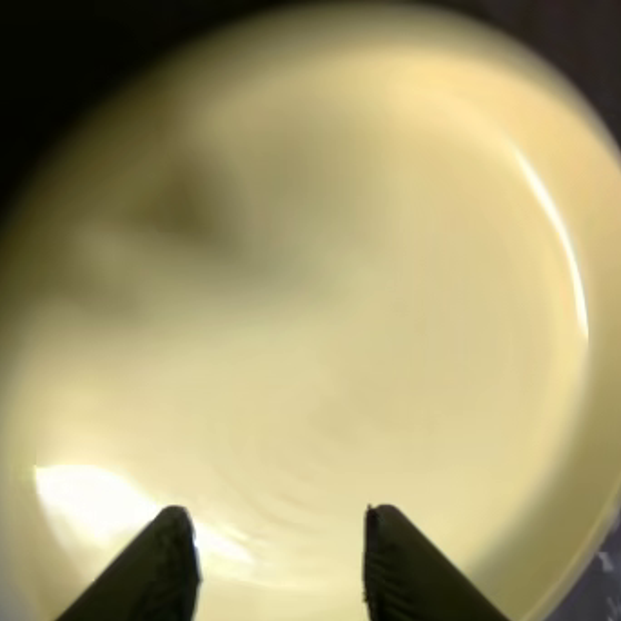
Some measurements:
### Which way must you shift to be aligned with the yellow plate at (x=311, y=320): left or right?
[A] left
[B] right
B

